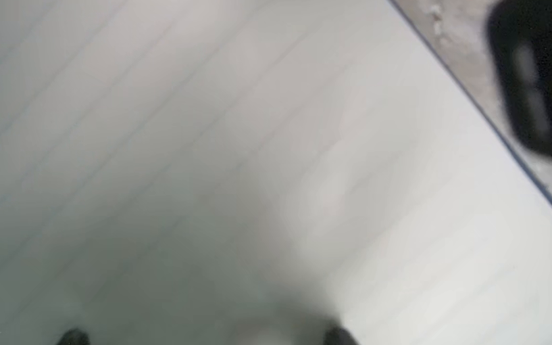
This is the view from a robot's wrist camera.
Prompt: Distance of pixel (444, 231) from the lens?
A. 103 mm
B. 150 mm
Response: A

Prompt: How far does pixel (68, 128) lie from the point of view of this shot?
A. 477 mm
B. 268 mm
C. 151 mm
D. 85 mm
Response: D

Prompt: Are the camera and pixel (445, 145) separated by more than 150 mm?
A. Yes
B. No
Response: B

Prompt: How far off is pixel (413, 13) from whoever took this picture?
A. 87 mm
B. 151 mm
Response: A

